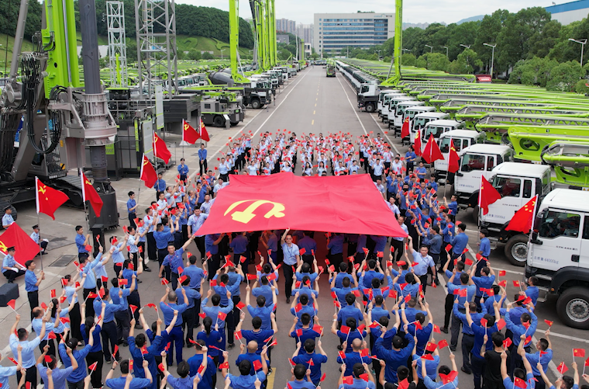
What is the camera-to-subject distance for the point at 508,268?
13.7m

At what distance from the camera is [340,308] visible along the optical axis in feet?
27.9

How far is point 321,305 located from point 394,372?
4060mm

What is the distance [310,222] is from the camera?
12.2m

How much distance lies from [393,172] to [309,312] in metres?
10.1

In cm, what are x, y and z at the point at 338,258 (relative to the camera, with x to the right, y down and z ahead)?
(101, 146, 1217)

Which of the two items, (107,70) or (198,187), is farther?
(107,70)

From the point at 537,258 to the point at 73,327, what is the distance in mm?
9352

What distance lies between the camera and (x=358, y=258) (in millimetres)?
12563

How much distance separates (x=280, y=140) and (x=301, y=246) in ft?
39.7

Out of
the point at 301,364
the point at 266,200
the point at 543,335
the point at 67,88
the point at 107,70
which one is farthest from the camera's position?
the point at 107,70

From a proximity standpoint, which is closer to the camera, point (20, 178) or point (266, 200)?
point (266, 200)

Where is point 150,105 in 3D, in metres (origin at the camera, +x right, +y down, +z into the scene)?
(-7.02, -4.31, 25.87)

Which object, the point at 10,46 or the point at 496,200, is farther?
the point at 10,46

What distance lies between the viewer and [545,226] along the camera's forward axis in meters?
11.1

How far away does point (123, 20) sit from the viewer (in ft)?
132

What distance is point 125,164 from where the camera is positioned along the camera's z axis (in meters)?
22.6

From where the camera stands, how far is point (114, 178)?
73.3ft

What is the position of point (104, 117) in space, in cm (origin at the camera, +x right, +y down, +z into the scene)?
(-571, -230, 1590)

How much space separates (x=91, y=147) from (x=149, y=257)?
164 inches

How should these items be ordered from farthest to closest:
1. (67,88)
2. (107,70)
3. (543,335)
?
(107,70), (67,88), (543,335)

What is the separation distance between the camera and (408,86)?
4039cm

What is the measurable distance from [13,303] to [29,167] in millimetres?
10597
